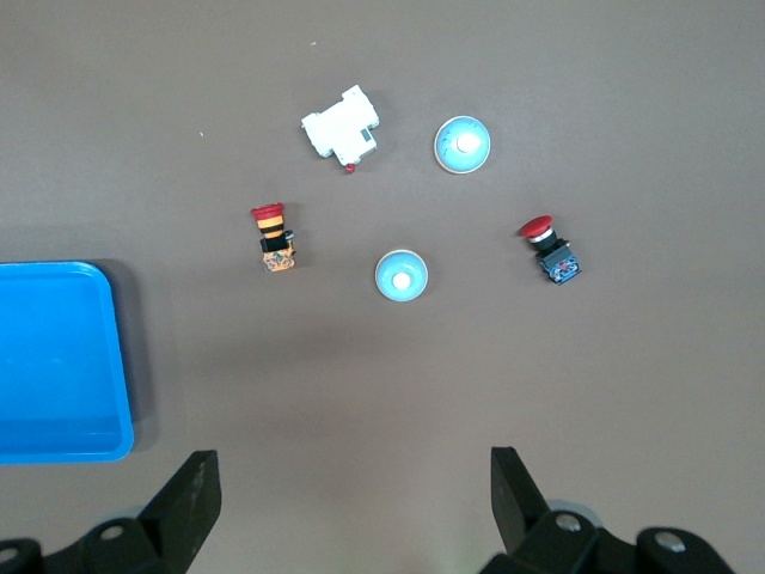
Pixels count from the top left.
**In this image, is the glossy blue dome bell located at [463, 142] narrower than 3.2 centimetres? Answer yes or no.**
No.

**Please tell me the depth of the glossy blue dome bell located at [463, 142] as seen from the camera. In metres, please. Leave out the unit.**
0.502

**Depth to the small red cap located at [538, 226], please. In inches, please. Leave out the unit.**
21.0

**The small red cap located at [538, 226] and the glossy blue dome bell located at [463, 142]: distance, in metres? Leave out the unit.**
0.130

